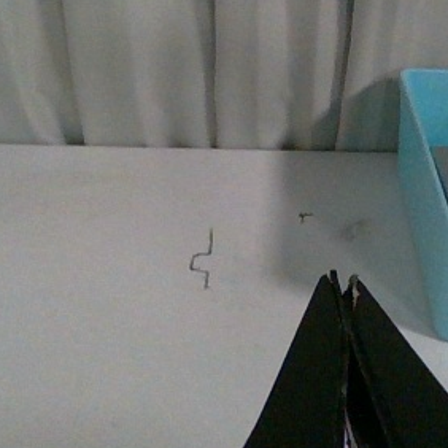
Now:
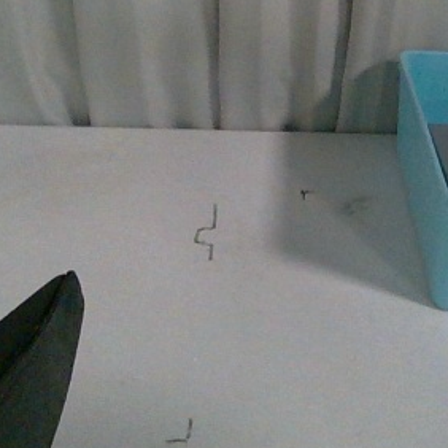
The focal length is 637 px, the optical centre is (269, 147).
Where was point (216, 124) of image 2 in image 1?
[213, 143]
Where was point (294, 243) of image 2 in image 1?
[292, 269]
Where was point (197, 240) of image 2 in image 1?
[192, 267]
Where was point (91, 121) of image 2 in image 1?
[84, 140]
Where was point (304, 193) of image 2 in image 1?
[302, 215]
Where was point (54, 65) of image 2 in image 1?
[46, 83]
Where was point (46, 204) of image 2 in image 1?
[37, 227]
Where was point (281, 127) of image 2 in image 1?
[279, 146]
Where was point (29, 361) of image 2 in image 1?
on the gripper
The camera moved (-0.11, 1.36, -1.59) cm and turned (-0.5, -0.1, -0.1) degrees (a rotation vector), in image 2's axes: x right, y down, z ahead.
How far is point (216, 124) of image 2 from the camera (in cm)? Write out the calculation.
In image 1: (213, 143)
Lens distortion: small
With the camera's turn undone = (213, 143) rotated by (0.5, 0.1, 0.1) degrees = (214, 137)
Shift in y = 137 - 124 = 13 px
Pixels from centre = 137 - 147 = -10 px
Depth = (focal length * move down - pixels from centre * move ahead) / shift = (637 * 1.36 - (-10) * (-1.59)) / 13 = (866.32 - 15.9) / 13 = 850.42 / 13 = 65.4 cm
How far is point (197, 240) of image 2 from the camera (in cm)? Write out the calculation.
In image 1: (192, 267)
Lens distortion: small
With the camera's turn undone = (192, 267) rotated by (0.5, 0.1, 0.1) degrees = (193, 261)
Shift in y = 261 - 240 = 21 px
Pixels from centre = 261 - 147 = 114 px
Depth = (focal length * move down - pixels from centre * move ahead) / shift = (637 * 1.36 - 114 * (-1.59)) / 21 = (866.32 - (-181.26)) / 21 = 1047.58 / 21 = 49.9 cm
